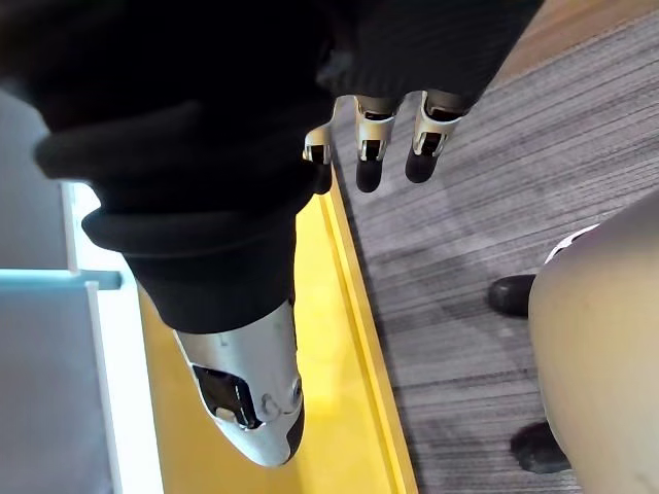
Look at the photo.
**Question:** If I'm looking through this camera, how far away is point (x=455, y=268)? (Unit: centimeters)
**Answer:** 56.6 cm.

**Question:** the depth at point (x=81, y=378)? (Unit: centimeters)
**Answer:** 76.8 cm.

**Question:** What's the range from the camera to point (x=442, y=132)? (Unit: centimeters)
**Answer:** 14.4 cm.

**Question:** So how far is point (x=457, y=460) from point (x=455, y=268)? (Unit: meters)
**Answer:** 0.338 m.

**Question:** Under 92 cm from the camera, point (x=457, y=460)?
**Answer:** Yes.

